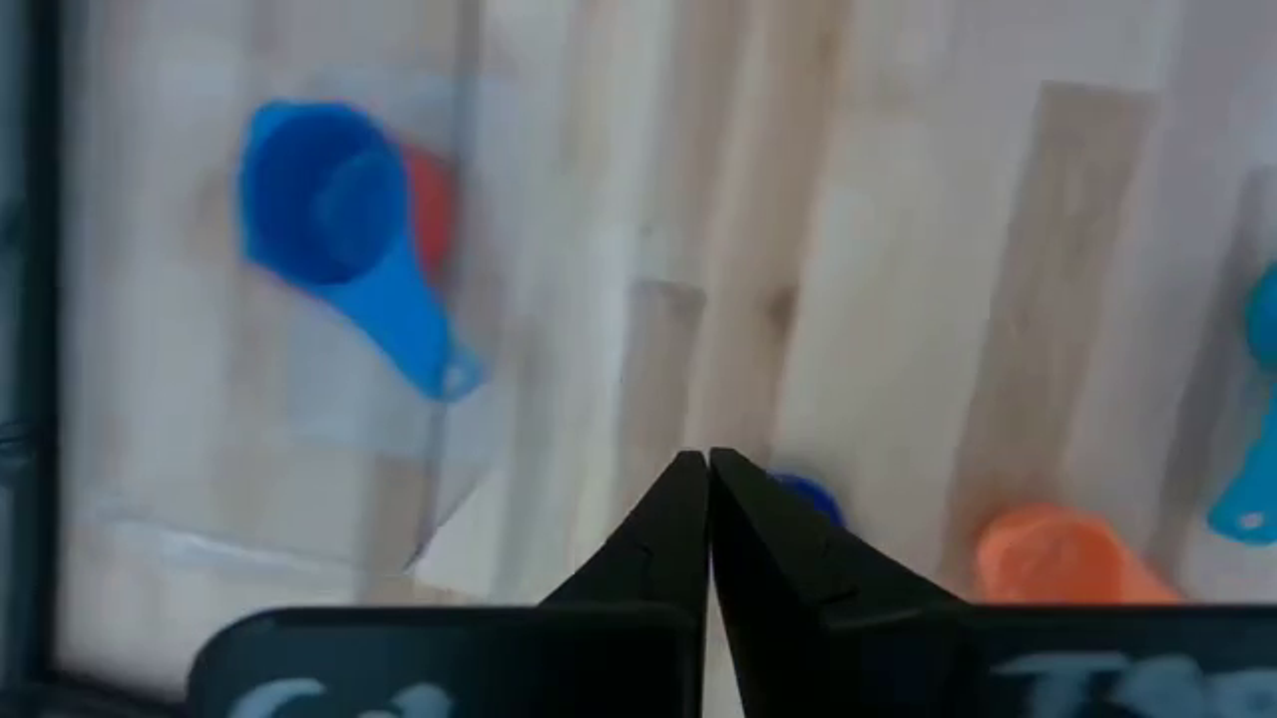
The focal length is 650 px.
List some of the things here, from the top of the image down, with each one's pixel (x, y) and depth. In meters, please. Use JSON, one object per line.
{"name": "blue measuring scoop", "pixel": [326, 192], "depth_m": 0.324}
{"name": "dark blue round object", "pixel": [326, 196], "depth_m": 0.325}
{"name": "red plastic object", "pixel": [433, 202], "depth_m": 0.335}
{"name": "orange plastic cup", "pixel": [1042, 553], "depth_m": 0.284}

